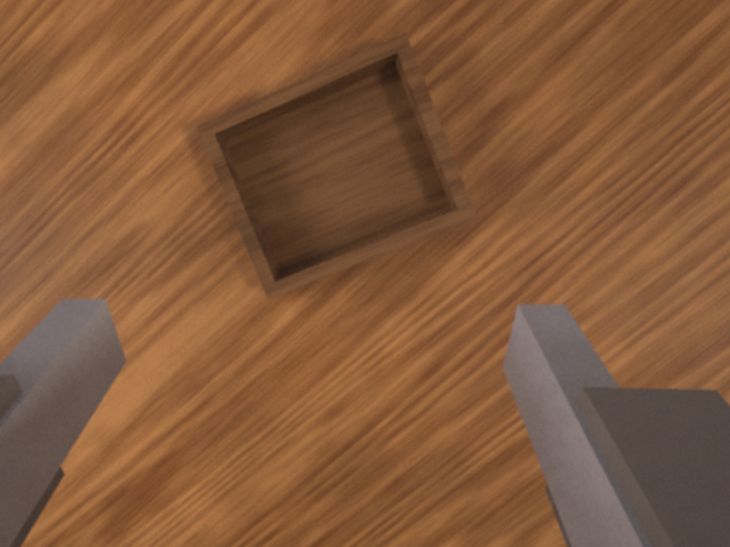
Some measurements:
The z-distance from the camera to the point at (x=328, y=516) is 23.2 centimetres.
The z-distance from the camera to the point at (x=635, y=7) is 20.5 centimetres.
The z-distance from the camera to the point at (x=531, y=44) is 20.7 centimetres.
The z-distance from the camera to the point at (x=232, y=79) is 21.1 centimetres.
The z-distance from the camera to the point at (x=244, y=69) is 21.0 centimetres.
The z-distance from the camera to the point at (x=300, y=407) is 22.7 centimetres.
